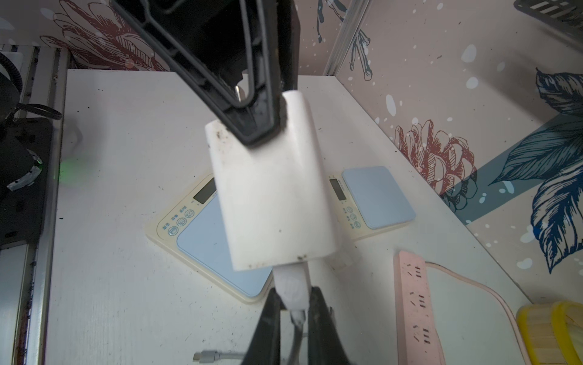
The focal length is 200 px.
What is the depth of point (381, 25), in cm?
61.9
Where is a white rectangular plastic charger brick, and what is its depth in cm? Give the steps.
Position in the image: (271, 196)
Endpoints: (216, 193), (323, 170)
Size in the image = √((323 − 216)² + (193 − 170)²) = 109 px
Actual size ≈ 4.4 cm
Depth = focal length × actual size / size in the image = 200 × 4.4 / 109 = 8.1 cm
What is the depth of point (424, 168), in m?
0.587
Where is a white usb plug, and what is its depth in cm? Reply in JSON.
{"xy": [291, 283], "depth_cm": 8.5}
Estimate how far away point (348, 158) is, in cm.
50.1
